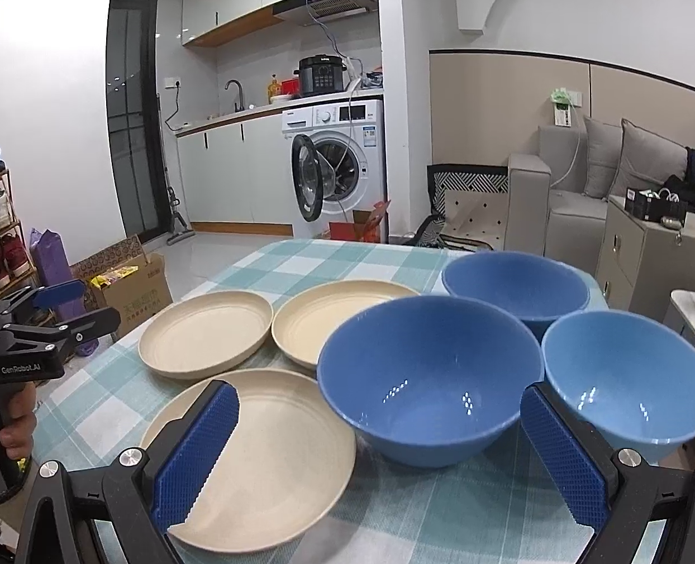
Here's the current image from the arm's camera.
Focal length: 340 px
**Question:** How far is the surface at (201, 497) from where the picture was taken, in feet? Number only.
**Answer:** 0.7

**Question:** Of the surface at (534, 232) and the surface at (212, 56), which one is farther from the camera?
**Answer:** surface at (212, 56)

**Question:** Tell me the distance from the camera to the surface at (178, 75). [feet] Number only.
**Answer:** 7.5

**Question:** Could you estimate how far the surface at (201, 158) is from the camera, in feet? Number only.
**Answer:** 8.0

**Question:** Quick sanity check: the surface at (286, 79) more than 20 ft out from the camera? Return a boolean.
**Answer:** false

**Question:** Estimate how far the surface at (534, 232) lies from the surface at (212, 56) in the physical scene. [feet] Number only.
**Answer:** 10.1

**Question:** Depth of the surface at (243, 214) from the viewer, in feet? Number only.
**Answer:** 8.1

